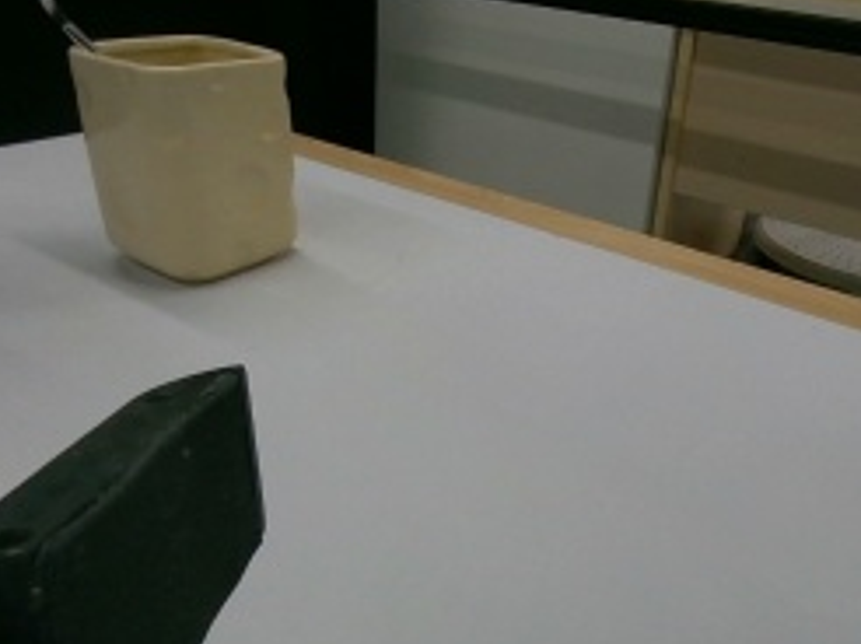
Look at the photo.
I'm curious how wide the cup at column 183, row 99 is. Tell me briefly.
The width of the cup at column 183, row 99 is 9.6cm.
